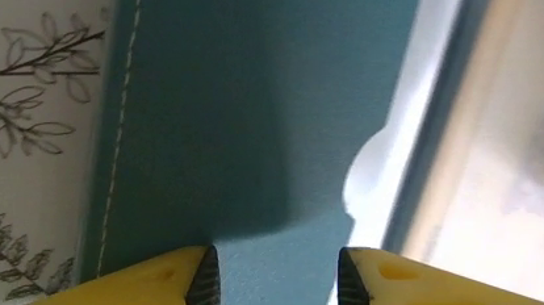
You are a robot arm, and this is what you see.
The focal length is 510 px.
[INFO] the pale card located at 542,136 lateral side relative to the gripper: right
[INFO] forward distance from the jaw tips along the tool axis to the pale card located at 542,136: 3.0 centimeters
